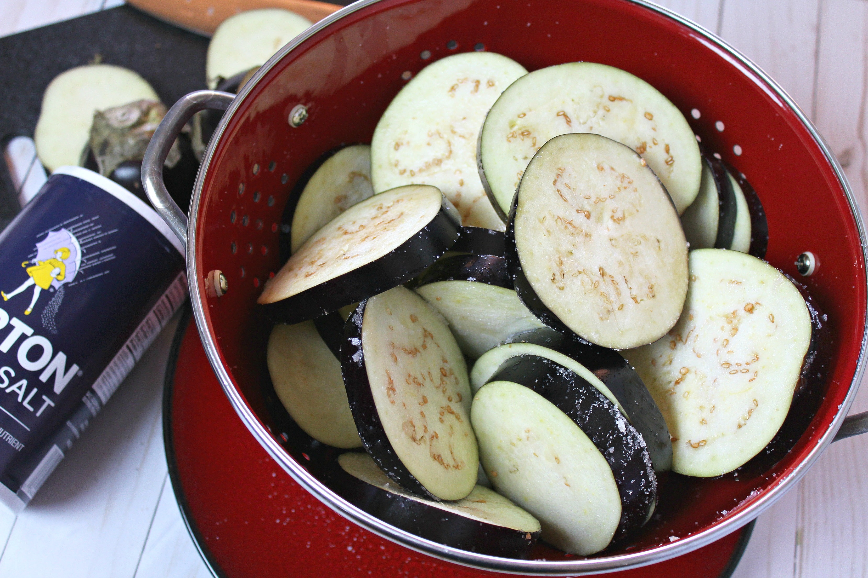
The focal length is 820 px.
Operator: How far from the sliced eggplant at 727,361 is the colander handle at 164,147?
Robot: 10.4 inches
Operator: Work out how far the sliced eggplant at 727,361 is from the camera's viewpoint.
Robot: 14.4 inches
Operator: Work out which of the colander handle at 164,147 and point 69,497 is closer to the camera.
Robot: the colander handle at 164,147
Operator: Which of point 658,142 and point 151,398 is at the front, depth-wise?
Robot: point 658,142
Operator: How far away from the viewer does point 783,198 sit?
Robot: 15.6 inches
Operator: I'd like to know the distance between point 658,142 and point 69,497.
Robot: 14.1 inches
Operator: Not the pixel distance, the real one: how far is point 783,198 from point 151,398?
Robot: 13.9 inches
